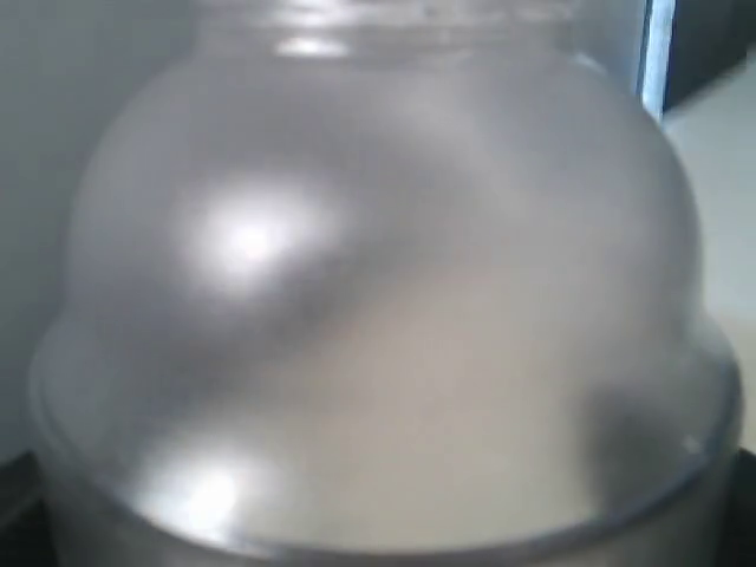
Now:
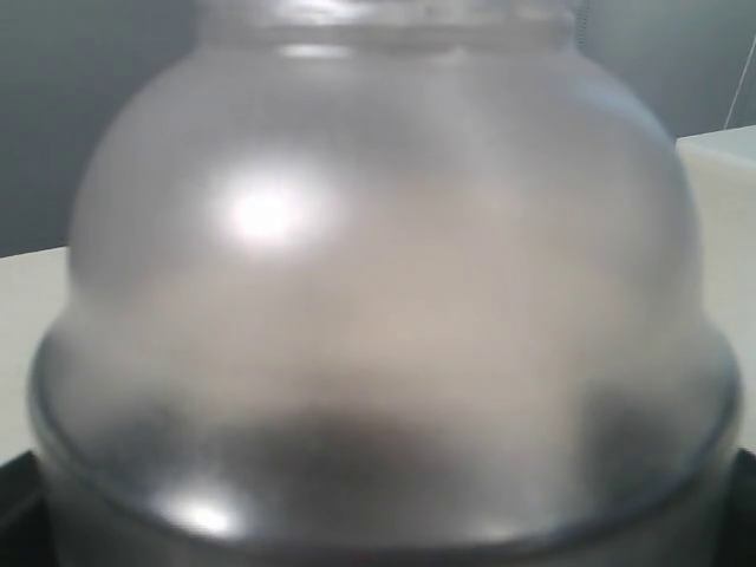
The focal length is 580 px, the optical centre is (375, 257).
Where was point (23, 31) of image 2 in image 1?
out of view
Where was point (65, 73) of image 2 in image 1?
out of view
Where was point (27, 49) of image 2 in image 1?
out of view
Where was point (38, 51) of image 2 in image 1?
out of view
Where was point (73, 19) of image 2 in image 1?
out of view
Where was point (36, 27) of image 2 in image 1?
out of view
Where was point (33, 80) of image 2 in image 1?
out of view
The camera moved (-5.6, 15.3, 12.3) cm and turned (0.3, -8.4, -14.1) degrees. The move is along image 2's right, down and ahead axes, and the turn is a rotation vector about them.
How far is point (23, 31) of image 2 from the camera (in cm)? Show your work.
Same point in image 1: out of view, so can't triangulate
Estimated depth ~ 62.5 cm
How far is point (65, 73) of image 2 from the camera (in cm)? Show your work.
Same point in image 1: out of view, so can't triangulate
Estimated depth ~ 66.1 cm
